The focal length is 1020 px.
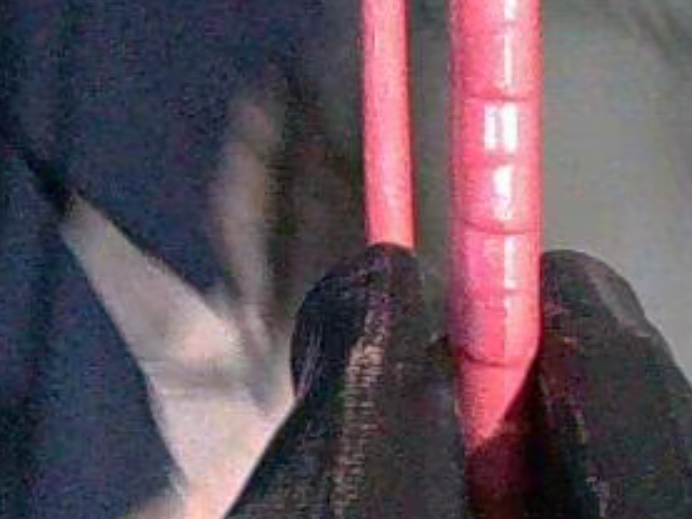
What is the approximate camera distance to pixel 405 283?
0.084m

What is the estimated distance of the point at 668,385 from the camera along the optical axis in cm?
7.2

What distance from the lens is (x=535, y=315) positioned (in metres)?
0.076

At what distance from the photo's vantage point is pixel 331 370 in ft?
0.238

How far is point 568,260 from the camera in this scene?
8.9cm

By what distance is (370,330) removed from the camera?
0.251 feet

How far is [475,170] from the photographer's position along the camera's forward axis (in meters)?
0.074

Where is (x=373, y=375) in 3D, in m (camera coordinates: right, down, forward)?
(0.002, 0.008, 0.072)

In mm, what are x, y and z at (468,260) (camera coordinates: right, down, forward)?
(9, 0, 75)

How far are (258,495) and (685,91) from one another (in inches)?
34.76

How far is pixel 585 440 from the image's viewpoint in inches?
2.59
